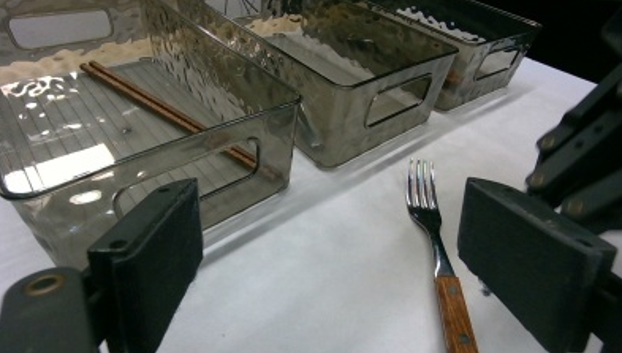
the fork @ [434, 250] behind the surface at [279, 317] (depth) (centimetres) = 4.1
closer to viewer the surface at [309, 53] vs the surface at [184, 19] = surface at [184, 19]
deeper of the surface at [223, 72] and the surface at [72, 19] = surface at [72, 19]
camera range to the surface at [255, 203] (centimetres) = 24.2
depth at the surface at [37, 146] (centimetres) = 25.8
3D distance between the surface at [72, 19] and the surface at [223, 72] (centimetres) = 17.7
